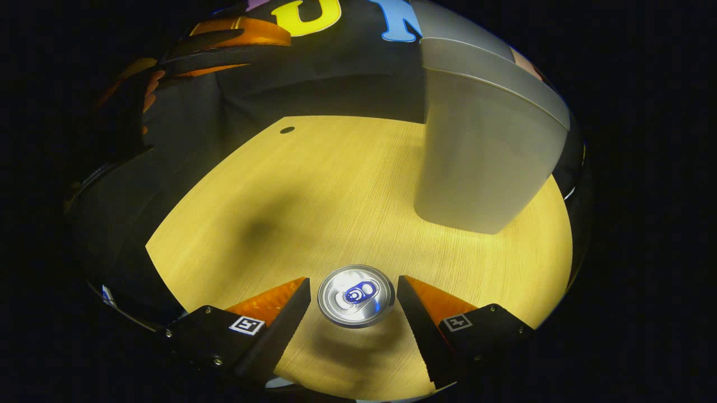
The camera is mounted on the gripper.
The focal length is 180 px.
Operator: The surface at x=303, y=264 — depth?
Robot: 24.2 centimeters
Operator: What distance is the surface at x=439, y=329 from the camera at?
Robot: 6.6 centimeters
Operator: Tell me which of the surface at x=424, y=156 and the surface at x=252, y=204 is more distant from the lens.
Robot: the surface at x=252, y=204
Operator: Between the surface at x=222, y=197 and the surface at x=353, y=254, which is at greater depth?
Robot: the surface at x=222, y=197
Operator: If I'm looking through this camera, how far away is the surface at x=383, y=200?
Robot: 31.2 centimeters
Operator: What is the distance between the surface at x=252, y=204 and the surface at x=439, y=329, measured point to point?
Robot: 37.9 centimeters
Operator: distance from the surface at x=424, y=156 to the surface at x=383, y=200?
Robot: 12.4 centimeters
